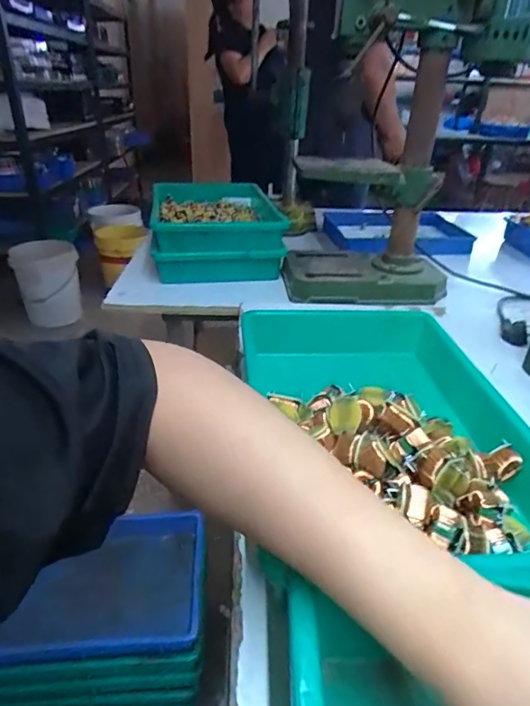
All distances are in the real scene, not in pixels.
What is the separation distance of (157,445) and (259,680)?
0.163m

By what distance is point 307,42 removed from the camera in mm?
1041

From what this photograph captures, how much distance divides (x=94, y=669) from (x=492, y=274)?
1194 millimetres

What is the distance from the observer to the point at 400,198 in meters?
0.802

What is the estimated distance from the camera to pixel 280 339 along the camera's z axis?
0.606m

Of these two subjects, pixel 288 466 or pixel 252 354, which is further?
pixel 252 354

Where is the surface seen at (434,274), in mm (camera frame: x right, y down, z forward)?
(311, -143, 853)

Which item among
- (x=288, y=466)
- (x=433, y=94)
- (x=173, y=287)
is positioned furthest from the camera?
(x=173, y=287)

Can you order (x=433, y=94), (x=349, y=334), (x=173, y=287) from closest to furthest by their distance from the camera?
(x=349, y=334) → (x=433, y=94) → (x=173, y=287)

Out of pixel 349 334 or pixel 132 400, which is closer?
pixel 132 400

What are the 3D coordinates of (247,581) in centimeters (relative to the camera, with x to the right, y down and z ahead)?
(-1.2, 16.5, 33.5)

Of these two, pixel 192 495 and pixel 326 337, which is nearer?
pixel 192 495

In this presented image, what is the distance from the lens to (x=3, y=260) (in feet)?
7.843

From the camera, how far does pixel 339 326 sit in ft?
1.975

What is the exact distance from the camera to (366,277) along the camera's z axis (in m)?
0.823

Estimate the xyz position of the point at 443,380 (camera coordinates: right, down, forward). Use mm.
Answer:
(215, 33, 560)

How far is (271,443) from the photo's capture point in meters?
0.242

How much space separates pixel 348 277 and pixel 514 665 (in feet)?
2.261

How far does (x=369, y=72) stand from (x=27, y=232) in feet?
7.072

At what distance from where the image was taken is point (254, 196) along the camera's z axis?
1.172m

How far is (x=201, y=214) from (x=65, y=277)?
1593mm

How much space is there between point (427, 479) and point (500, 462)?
4.25 inches

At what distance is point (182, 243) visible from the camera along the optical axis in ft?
2.720
